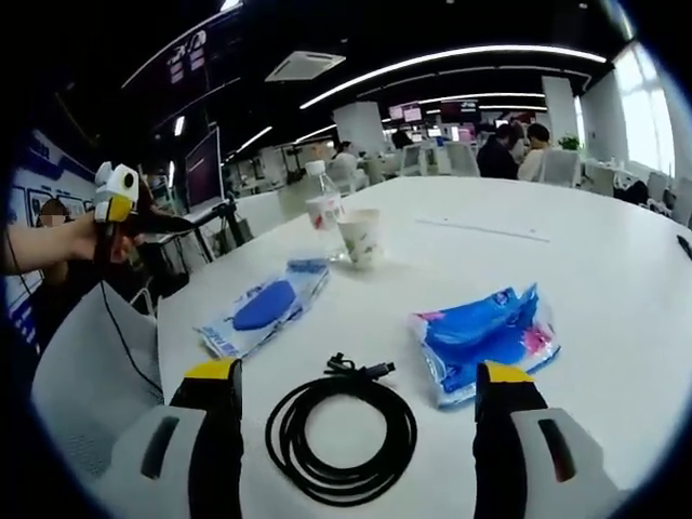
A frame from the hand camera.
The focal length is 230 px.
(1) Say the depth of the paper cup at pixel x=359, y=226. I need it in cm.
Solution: I'd say 31.6 cm.
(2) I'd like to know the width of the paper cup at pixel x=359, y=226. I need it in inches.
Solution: My estimate is 2.1 in.
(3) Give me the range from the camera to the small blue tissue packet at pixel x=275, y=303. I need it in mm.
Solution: The small blue tissue packet at pixel x=275, y=303 sits about 303 mm away.
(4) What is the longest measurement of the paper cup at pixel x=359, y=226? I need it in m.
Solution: That's around 0.091 m.
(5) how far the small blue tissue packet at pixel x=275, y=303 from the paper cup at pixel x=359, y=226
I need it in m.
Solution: roughly 0.160 m
